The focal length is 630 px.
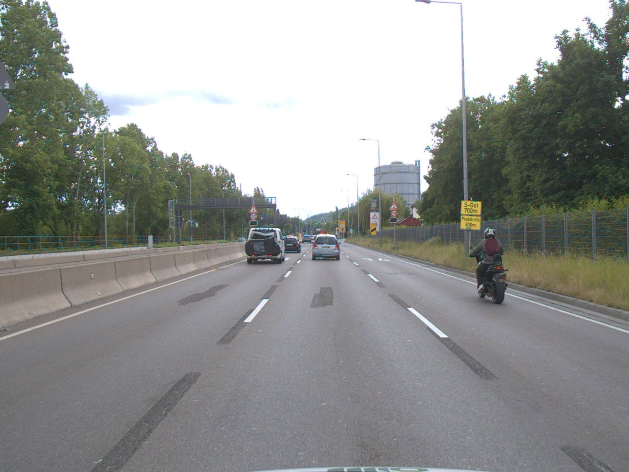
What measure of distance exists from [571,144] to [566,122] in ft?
4.28

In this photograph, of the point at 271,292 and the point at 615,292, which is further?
the point at 271,292

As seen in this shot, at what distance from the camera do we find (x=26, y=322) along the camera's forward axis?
1113 cm

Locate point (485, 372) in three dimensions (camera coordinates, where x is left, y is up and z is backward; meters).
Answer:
(-1.90, -1.45, -6.98)

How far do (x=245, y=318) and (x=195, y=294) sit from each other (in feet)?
16.3

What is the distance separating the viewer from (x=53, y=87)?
47504 millimetres

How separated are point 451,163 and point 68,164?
3794 cm

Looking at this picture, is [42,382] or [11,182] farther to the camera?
[11,182]

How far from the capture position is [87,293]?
14.4m

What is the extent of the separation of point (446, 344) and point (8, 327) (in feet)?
22.9

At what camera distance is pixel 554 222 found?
27.1 meters

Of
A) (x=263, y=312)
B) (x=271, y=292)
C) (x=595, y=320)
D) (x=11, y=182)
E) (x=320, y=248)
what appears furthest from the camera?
(x=11, y=182)

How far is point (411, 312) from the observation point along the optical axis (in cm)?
1275

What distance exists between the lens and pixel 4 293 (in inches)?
426

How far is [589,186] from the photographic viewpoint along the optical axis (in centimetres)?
3373

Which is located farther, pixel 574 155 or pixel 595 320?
pixel 574 155

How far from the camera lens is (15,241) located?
195ft

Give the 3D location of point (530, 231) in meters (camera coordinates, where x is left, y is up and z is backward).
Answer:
(-10.50, 0.20, -30.35)

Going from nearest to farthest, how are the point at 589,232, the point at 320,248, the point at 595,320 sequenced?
the point at 595,320, the point at 589,232, the point at 320,248

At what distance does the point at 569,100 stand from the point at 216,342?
32.7 metres

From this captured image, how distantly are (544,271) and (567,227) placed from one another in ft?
18.8

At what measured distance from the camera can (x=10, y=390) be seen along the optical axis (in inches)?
251

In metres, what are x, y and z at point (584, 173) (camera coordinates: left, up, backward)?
(-14.71, 3.25, -33.89)
